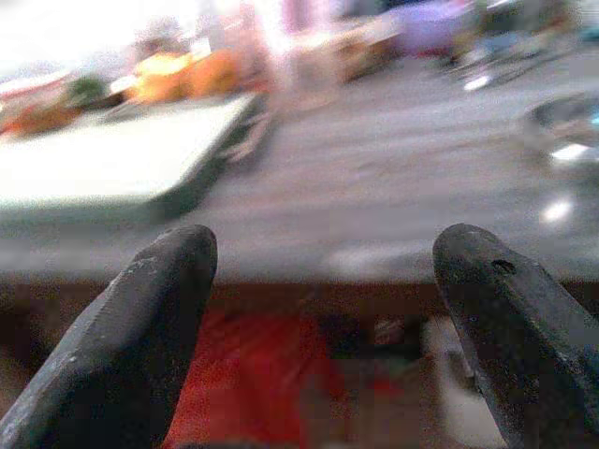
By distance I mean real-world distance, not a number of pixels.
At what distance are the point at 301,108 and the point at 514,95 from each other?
0.222 metres

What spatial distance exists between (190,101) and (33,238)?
0.251 m

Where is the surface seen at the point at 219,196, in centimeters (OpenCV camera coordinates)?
(-6.1, -1.9, 28.4)

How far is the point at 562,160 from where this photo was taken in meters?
0.254

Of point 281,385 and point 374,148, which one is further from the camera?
point 281,385

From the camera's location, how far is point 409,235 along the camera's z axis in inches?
8.44

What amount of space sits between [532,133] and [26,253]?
0.390m

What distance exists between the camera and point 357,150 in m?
0.319

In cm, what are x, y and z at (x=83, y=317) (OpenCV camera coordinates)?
(-3.5, 1.6, 6.1)

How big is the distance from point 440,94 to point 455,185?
0.205 metres

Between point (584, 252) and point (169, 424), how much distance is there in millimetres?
207

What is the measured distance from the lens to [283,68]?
46.6cm

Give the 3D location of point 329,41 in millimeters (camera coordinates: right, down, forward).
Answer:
(34, -209, 437)

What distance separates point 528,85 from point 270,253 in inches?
13.80

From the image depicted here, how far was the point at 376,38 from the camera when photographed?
51.5 centimetres

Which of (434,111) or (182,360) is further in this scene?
(434,111)

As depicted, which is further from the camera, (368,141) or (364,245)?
(368,141)

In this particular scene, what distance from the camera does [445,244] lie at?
9.5cm

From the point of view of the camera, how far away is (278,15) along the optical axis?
1.382 ft

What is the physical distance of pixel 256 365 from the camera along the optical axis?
1.571 feet

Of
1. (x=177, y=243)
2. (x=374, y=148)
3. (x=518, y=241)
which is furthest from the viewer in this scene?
(x=374, y=148)

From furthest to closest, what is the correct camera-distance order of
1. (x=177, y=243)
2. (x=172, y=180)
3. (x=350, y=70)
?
(x=350, y=70) → (x=172, y=180) → (x=177, y=243)

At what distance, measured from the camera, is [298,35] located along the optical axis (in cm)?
42.2
